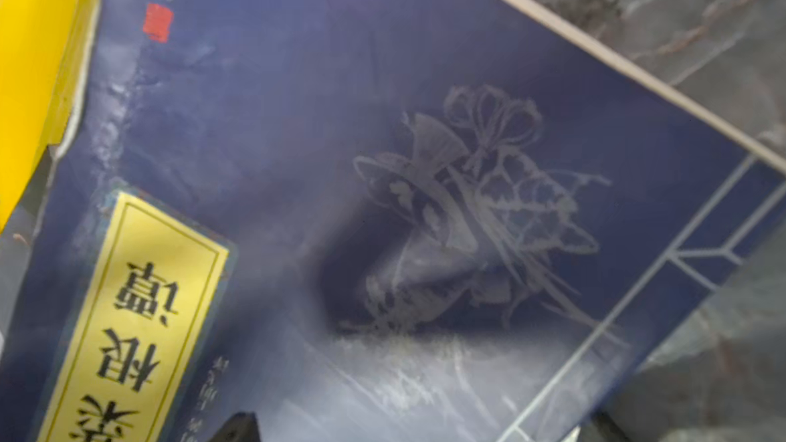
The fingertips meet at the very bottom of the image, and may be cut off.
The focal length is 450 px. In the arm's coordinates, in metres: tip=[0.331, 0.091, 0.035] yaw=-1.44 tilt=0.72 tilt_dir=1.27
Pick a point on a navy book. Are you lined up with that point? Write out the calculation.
Navy book: pixel (328, 284)
Going straight down, the gripper lands at: (419, 430)
Gap right in the picture ~ -0.017 m
Gap up in the picture ~ 0.030 m
Picture right, in the arm's axes = (cos(yaw), sin(yaw)) = (cos(-1.44), sin(-1.44)) = (0.130, -0.991)
Picture up, in the arm's axes = (-sin(yaw), cos(yaw)) = (0.991, 0.130)
Move = gap right * picture right + gap up * picture up = -0.017 * (0.130, -0.991) + 0.030 * (0.991, 0.130) = (0.028, 0.021) m
Goal = tip + move = (0.331, 0.091) + (0.028, 0.021) = (0.359, 0.112) m
Distance to move = sqrt(0.028**2 + 0.021**2) = 0.035 m
Lined up (within 0.02 m)? 0.035 >= 0.02, so no
